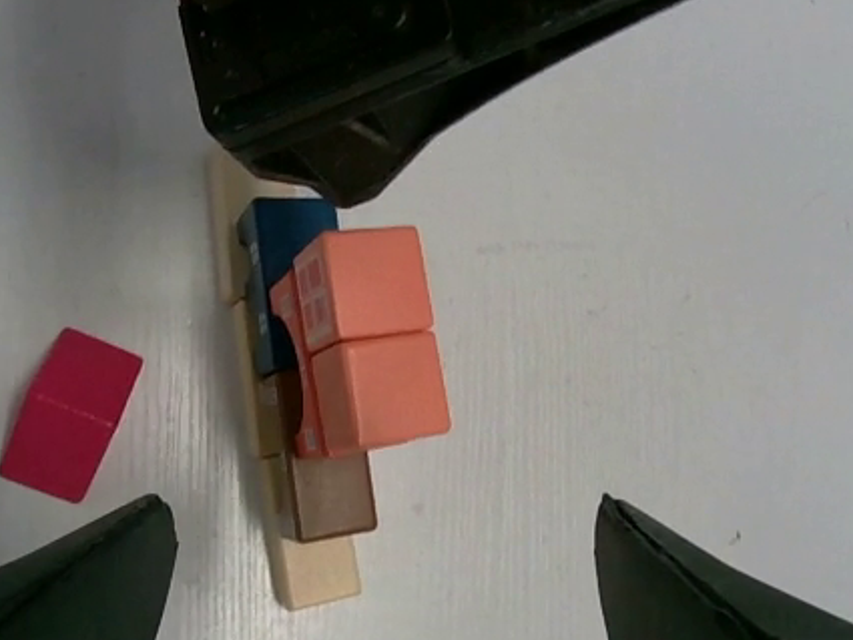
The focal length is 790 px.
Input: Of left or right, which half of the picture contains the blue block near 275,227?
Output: left
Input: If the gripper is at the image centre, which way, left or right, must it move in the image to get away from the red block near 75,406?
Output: right
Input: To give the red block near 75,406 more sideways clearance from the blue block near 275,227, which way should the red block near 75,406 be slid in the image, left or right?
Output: left
